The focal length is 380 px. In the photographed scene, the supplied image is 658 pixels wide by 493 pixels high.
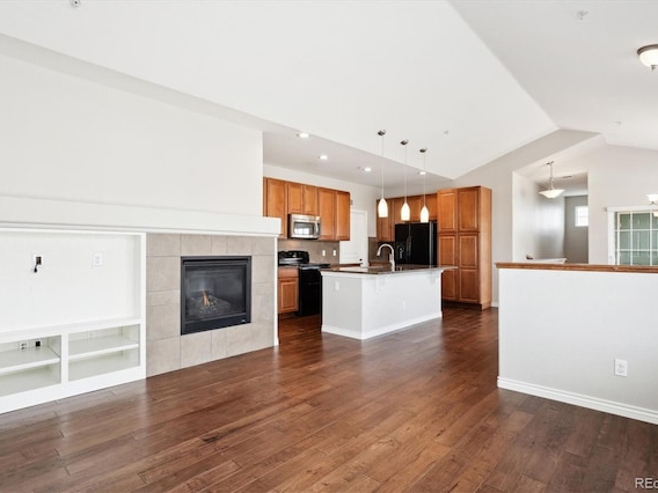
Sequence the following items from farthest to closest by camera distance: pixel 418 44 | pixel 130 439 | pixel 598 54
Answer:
pixel 418 44, pixel 598 54, pixel 130 439

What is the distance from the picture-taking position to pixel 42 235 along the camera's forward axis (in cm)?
337

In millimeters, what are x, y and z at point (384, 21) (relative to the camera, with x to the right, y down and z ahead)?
(512, -2088, 3548)

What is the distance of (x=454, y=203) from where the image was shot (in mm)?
7830

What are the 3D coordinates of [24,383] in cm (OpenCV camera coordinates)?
(-247, 112, 320)

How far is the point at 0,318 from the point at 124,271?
977mm

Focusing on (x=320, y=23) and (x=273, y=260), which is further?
(x=273, y=260)

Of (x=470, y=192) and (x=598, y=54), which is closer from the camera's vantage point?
(x=598, y=54)

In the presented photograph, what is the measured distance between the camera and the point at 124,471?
2179 mm

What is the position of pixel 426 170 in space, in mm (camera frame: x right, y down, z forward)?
(1878, -1453, 7306)

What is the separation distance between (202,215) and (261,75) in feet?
5.01

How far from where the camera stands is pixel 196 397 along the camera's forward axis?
3243 mm

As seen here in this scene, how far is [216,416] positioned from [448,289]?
604 centimetres

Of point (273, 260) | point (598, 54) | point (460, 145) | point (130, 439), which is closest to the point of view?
point (130, 439)

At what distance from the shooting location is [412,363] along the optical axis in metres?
4.09

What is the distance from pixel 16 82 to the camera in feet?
10.2

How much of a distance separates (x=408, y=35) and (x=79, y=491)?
4.32 meters

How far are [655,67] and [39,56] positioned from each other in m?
4.84

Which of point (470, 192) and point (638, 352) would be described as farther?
point (470, 192)

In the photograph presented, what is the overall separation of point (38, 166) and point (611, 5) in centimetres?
445

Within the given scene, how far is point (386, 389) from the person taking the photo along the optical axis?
11.1 feet

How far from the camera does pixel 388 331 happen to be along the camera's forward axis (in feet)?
18.2

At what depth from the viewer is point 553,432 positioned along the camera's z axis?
2.56m
